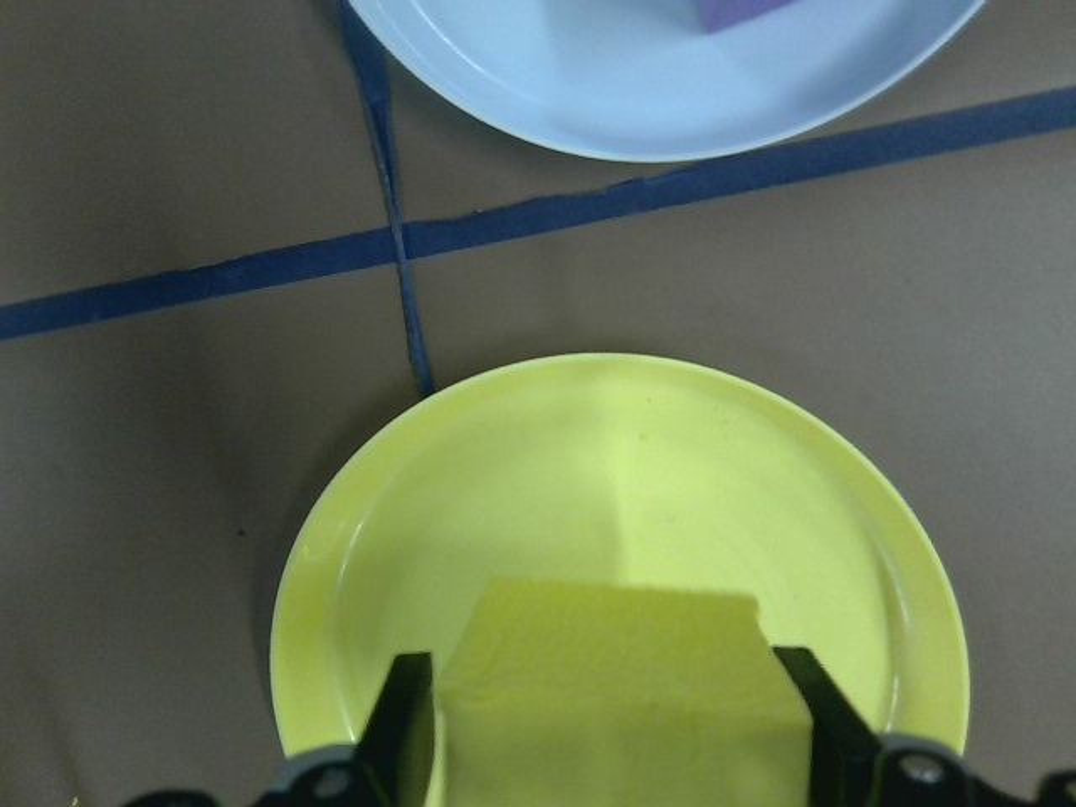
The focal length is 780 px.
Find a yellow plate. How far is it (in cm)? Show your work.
Pixel: (592, 466)
Endpoints: (292, 556), (932, 549)
Apparent span = √((932 − 292)² + (556 − 549)²) = 640 px
Physical span ≈ 18.4 cm
Distance = focal length × physical span ÷ apparent span = 780 × 18.4 ÷ 640 = 22.4 cm
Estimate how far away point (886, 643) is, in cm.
22.4
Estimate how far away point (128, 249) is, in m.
0.234
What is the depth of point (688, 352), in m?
0.223
